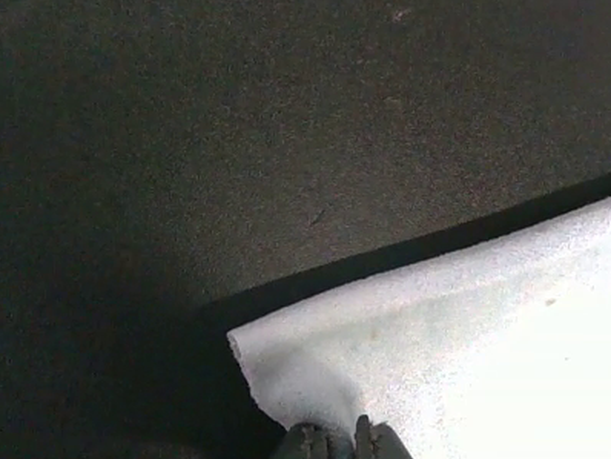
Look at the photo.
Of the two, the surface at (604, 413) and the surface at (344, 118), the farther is the surface at (604, 413).
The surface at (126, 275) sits 0.085 metres from the camera.
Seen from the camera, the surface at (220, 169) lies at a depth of 0.087 metres.
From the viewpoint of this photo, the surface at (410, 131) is 0.096 metres away.
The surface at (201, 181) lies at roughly 0.086 metres from the camera.
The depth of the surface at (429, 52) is 0.095 metres.
